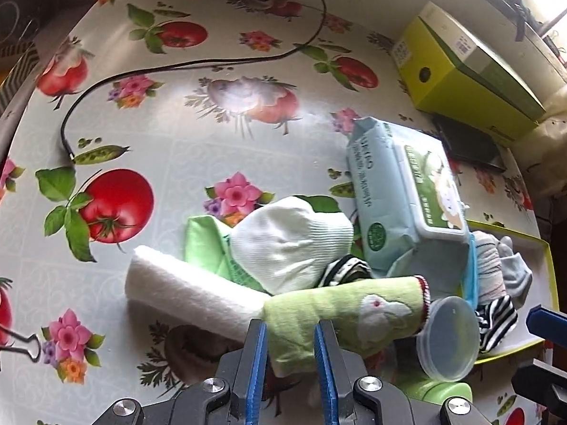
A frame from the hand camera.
* **the green cloth at (370, 313) vs the wipes pack at (415, 230) closest:** The green cloth
* **the white towel at (190, 294) vs the white cloth at (285, 245) closest:** The white towel
* **the white cloth at (285, 245) breadth:** 6.7 centimeters
